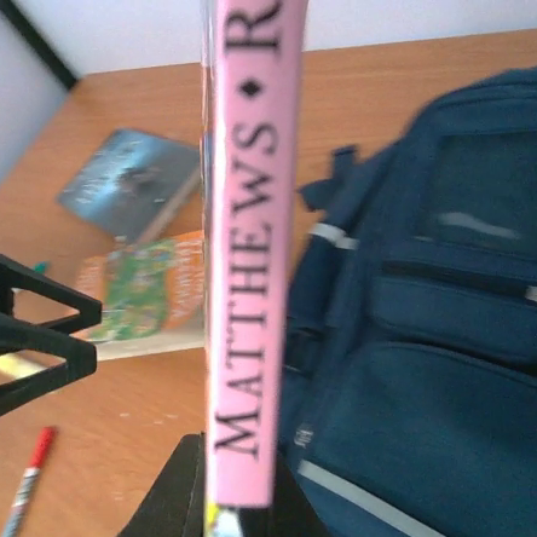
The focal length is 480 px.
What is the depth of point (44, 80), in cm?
93.3
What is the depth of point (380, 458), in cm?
27.5
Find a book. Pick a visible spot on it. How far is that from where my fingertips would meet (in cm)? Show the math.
Where the fingertips would meet: at (224, 457), depth ~ 9.5 cm
Book: at (128, 190), depth ~ 61.2 cm
Forward = object depth - fingertip depth = 61.2 - 9.5 = 51.7 cm
Right of the fingertips ~ -11.8 cm
Down from the fingertips ~ -16.2 cm
Total distance = sqrt(forward**2 + right**2 + down**2) = sqrt(51.7**2 + (-11.8)**2 + (-16.2)**2) = 55.4 cm
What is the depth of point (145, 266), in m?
0.52
